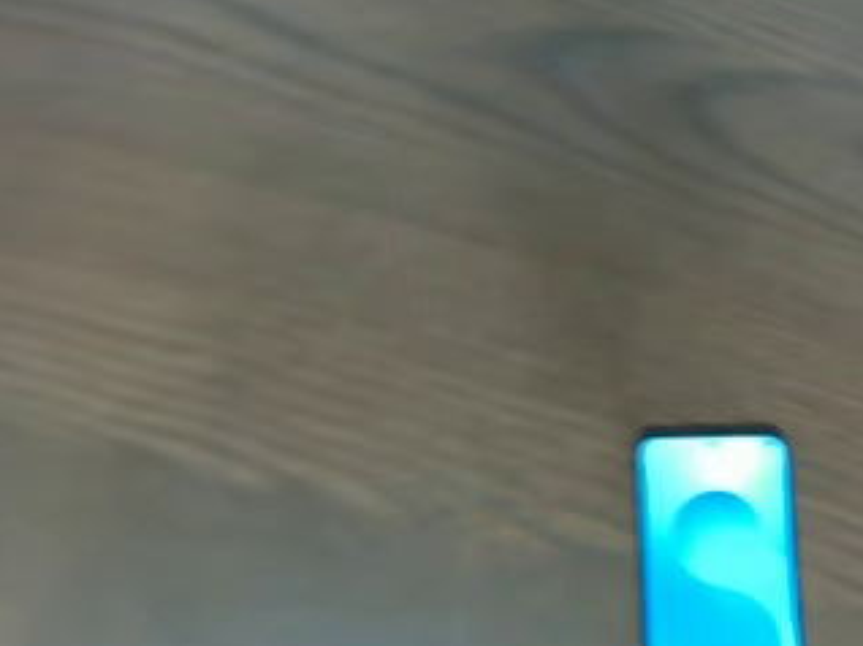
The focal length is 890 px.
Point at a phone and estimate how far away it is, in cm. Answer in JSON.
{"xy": [717, 541], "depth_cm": 42.1}
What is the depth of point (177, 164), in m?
0.433
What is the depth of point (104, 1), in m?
0.443
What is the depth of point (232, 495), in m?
0.408
